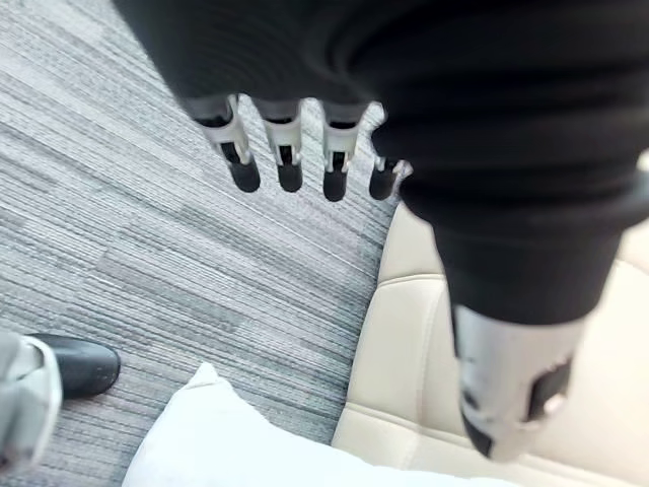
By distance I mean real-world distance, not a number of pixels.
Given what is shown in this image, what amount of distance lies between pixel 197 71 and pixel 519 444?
130 millimetres

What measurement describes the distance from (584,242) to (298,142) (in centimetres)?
14.1

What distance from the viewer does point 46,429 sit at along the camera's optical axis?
229 mm

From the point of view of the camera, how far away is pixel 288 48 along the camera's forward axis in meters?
0.063

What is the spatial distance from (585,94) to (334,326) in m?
0.656

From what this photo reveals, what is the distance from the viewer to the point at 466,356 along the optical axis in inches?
2.77

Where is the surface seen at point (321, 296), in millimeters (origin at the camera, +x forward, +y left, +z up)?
(671, 24, -96)

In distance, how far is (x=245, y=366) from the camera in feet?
1.866

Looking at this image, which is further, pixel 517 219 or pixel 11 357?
pixel 11 357

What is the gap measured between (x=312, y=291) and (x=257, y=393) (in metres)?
0.222

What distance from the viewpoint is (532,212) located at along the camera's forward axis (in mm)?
48

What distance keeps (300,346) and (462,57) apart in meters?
0.630

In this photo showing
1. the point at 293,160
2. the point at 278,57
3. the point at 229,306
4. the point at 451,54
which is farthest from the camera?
the point at 229,306

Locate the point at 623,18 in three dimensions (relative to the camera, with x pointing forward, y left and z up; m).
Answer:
(0.037, -0.036, 0.029)

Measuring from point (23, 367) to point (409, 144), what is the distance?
328 millimetres

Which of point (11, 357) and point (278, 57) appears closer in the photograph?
point (278, 57)

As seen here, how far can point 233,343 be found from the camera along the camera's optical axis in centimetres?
56.4

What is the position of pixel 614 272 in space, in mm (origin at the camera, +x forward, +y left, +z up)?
(306, -281, -19)

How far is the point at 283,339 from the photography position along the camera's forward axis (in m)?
0.615

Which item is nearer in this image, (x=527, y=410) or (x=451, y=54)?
(x=451, y=54)

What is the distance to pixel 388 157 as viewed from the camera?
70 mm

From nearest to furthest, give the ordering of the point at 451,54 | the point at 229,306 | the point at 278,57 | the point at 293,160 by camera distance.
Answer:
the point at 451,54, the point at 278,57, the point at 293,160, the point at 229,306

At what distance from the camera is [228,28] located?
6.2 cm
